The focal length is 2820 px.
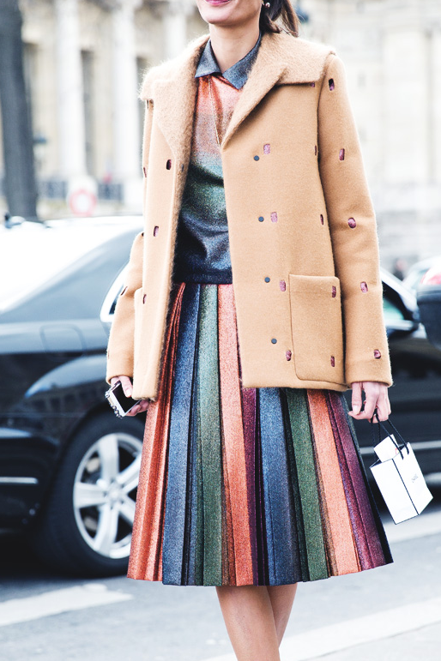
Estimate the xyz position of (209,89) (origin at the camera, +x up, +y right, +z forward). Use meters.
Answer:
(0.56, -0.02, 6.59)

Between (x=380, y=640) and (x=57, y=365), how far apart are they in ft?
9.13

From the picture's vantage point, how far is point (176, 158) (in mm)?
6429

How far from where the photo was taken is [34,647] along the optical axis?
10.4 metres

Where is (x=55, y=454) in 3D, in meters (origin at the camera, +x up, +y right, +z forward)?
(-0.55, -0.73, 12.40)

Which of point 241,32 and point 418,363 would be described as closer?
point 241,32

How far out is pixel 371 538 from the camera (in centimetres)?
653

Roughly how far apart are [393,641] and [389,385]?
377 cm

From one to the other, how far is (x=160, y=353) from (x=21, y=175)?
31.6 m

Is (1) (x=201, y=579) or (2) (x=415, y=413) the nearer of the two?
(1) (x=201, y=579)

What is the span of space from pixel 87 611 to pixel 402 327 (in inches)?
180

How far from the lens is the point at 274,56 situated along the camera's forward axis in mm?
6481

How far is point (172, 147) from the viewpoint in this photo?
6461mm

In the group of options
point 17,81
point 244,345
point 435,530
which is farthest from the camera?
point 17,81

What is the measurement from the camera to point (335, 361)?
6439 mm

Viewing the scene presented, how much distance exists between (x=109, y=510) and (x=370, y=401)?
21.5 ft

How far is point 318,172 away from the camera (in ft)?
21.3

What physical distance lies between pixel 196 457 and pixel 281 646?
12.7 feet

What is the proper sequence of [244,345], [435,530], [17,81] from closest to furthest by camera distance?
[244,345]
[435,530]
[17,81]

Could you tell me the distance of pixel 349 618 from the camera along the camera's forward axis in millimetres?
11333

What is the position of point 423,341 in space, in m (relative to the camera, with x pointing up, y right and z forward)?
(-0.06, 1.16, 16.15)

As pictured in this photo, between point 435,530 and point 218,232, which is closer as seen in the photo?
point 218,232

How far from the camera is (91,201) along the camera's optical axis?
45.8 meters
